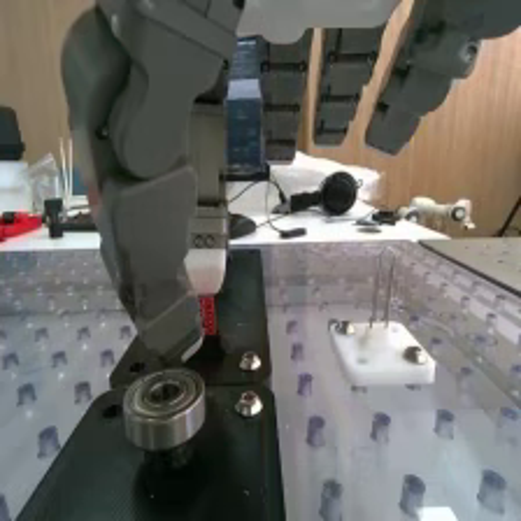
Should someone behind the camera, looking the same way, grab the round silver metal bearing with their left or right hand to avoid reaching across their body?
left
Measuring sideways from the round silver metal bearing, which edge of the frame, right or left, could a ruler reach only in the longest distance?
right
